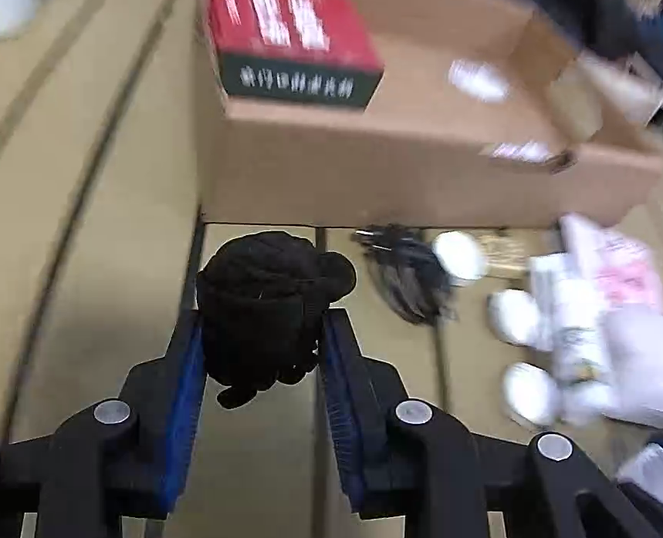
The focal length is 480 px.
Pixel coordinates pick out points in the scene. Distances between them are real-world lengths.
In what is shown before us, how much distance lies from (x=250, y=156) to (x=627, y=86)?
1.938ft

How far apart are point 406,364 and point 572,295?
102 millimetres

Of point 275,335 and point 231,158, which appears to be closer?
point 275,335

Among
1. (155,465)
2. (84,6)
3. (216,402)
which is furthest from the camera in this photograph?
(84,6)

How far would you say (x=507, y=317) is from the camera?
22.7 centimetres

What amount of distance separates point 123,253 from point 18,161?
0.077 m

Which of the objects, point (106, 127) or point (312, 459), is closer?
point (312, 459)

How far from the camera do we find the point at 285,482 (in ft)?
0.537

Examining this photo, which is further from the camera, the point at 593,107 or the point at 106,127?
the point at 593,107

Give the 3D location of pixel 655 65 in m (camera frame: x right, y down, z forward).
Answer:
(0.554, -0.302, 0.601)

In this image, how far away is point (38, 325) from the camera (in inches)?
6.24

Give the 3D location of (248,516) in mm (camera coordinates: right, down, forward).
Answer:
(-26, 90, 152)

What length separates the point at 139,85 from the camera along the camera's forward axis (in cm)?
24.5

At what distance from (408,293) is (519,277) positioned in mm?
78

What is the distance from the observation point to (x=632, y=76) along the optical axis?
0.628 metres

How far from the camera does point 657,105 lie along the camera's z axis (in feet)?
1.817

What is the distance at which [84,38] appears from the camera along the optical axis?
253 millimetres

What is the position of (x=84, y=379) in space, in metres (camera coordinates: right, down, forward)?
(-0.089, 0.044, 0.156)

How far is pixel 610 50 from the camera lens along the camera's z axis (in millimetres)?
469

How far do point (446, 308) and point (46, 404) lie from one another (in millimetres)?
182

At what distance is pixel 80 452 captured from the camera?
0.065 m

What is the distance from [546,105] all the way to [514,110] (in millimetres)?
38

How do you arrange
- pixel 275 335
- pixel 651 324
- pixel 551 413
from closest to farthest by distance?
pixel 275 335, pixel 551 413, pixel 651 324
